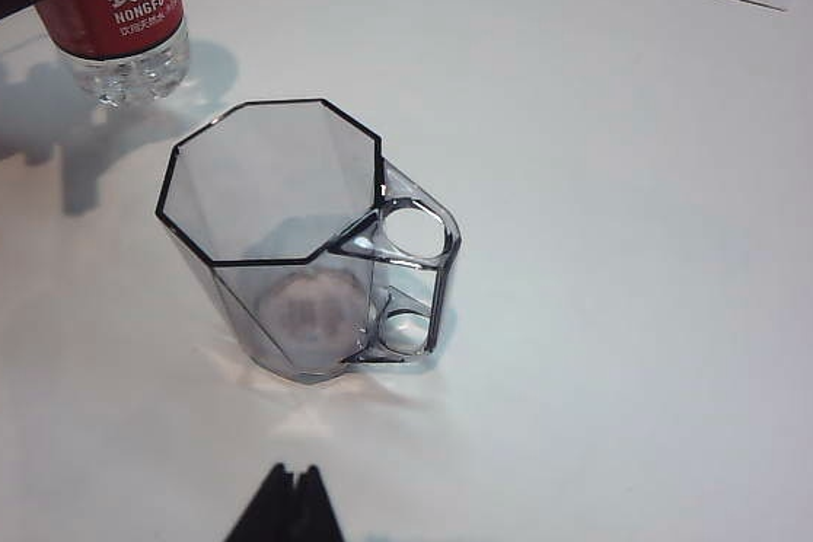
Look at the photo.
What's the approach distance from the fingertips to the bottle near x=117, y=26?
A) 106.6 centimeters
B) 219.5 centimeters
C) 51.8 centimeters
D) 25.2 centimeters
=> D)
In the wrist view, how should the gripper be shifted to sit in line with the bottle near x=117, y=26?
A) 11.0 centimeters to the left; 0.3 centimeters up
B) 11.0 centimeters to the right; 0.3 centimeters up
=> A)
